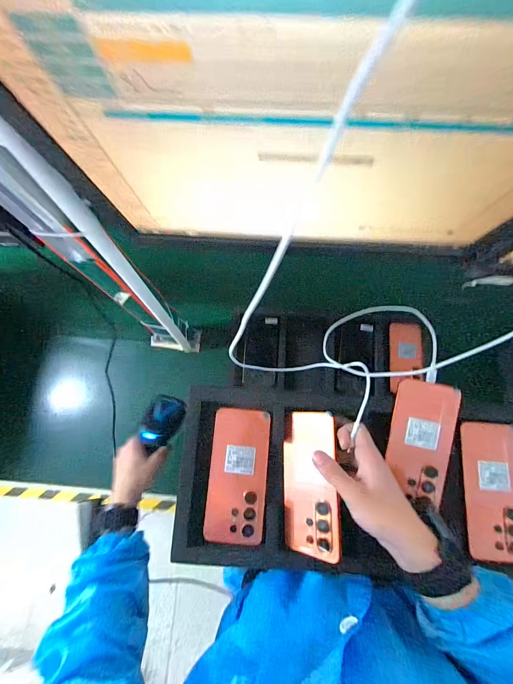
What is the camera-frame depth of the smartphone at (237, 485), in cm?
41.5
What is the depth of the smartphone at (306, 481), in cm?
38.9
